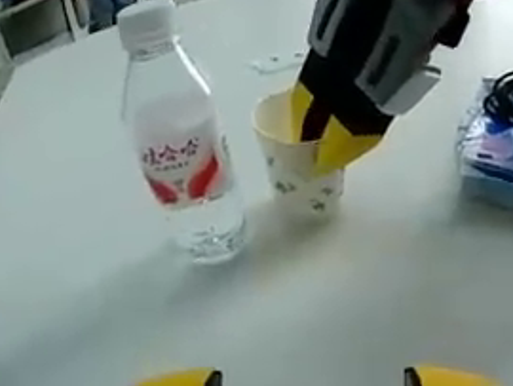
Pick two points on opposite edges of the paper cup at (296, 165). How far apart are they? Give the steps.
Real span ≈ 9.1 cm
Edges: (256, 108), (330, 214)
Span in pixels = √((330 - 256)² + (214 - 108)²) = 129 px
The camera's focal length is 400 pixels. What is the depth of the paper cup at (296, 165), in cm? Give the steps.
Depth = focal length · real span / span in pixels = 400 · 9.1 / 129 = 28.2 cm
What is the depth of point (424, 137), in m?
0.367
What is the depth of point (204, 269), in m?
0.269
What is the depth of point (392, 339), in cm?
21.7
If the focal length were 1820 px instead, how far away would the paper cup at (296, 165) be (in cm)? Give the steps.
Depth = focal length · real span / span in pixels = 1820 · 9.1 / 129 = 128.4 cm
